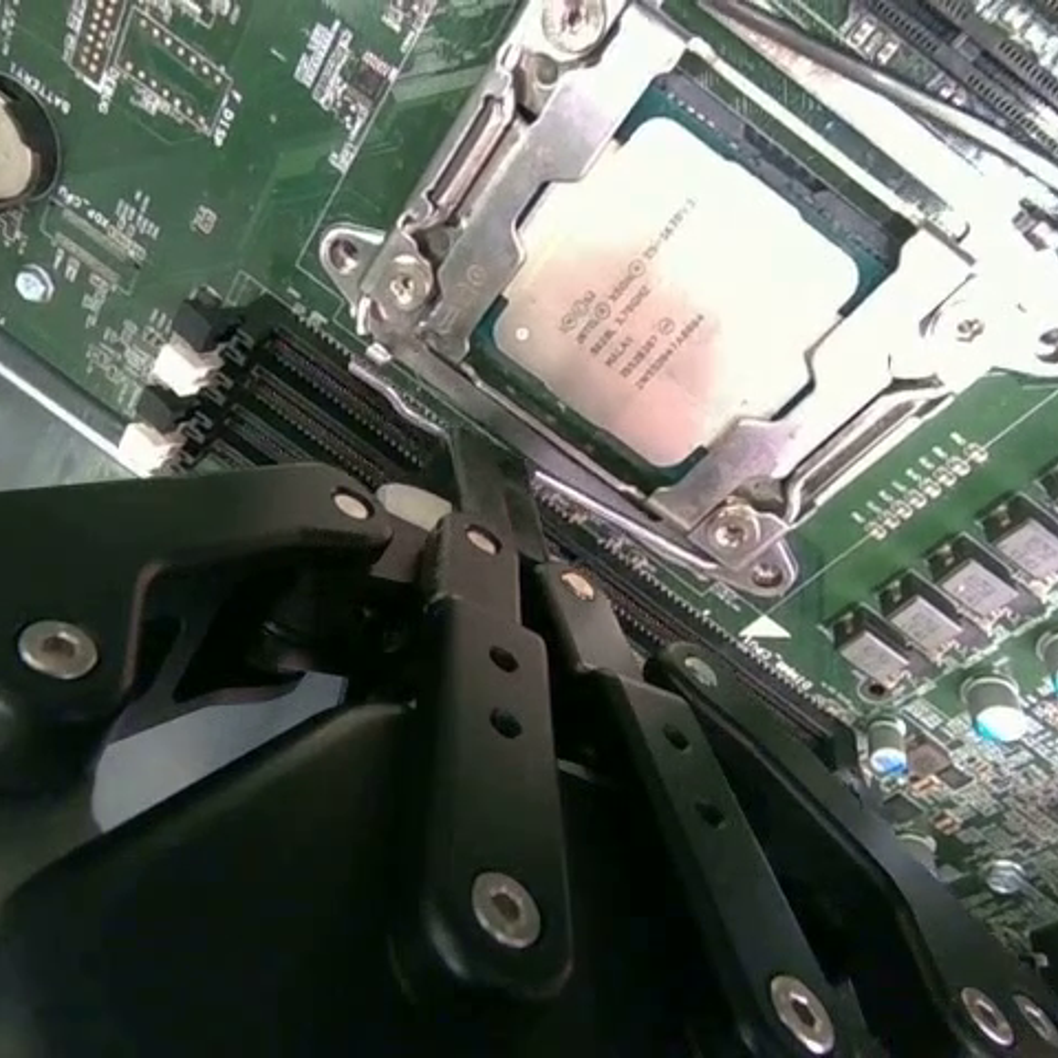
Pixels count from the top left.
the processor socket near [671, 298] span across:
4.9 cm
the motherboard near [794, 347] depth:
13.0 cm
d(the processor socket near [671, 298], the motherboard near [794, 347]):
2.0 cm
